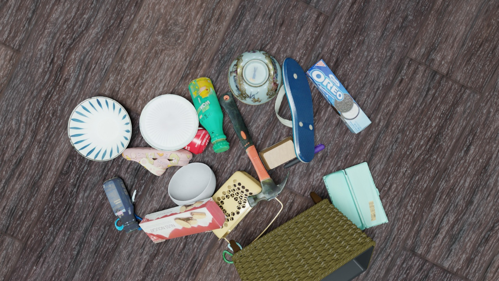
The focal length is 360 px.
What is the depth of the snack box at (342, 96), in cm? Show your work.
Edge pixels: (313, 65), (363, 129)
Actual size ~ 22.9 cm
Apparent size = sqrt((363 - 313)**2 + (129 - 65)**2) = 81 px
Depth = focal length * actual size / apparent size = 360 * 22.9 / 81 = 101.8 cm
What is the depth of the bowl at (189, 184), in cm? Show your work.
Edge pixels: (168, 184), (216, 184)
Actual size ~ 13.3 cm
Apparent size = 216 - 168 = 48 px
Depth = focal length * actual size / apparent size = 360 * 13.3 / 48 = 99.8 cm
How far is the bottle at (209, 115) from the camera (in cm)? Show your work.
Edge pixels: (197, 78), (222, 152)
Actual size ~ 21.4 cm
Apparent size = sqrt((222 - 197)**2 + (152 - 78)**2) = 78 px
Depth = focal length * actual size / apparent size = 360 * 21.4 / 78 = 98.8 cm
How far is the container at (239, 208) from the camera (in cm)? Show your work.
Edge pixels: (257, 180), (212, 231)
Actual size ~ 18.8 cm
Apparent size = sqrt((257 - 212)**2 + (231 - 180)**2) = 68 px
Depth = focal length * actual size / apparent size = 360 * 18.8 / 68 = 99.5 cm
